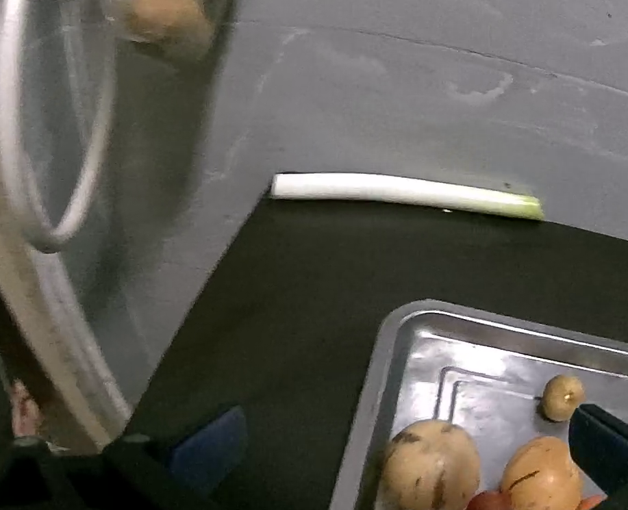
Which of the spot at (622, 173) and the spot at (33, 352) is at the greater distance from the camera?
spot at (33, 352)

Which of the spot at (426, 156) and the spot at (464, 461) is at the greater distance from the camera?
spot at (426, 156)

Which of the spot at (116, 177) and the spot at (607, 205) is at the greater distance from the camera?
spot at (116, 177)

What's the range from the camera to the spot at (78, 307) (centimetres)?
59.3

Find the real distance, not the image one, between the spot at (33, 352) and the spot at (78, 307). Use centimetres.
8.8

Report the point-to-point distance between the spot at (607, 205) and the spot at (116, 177). Use centimetres.
51.6

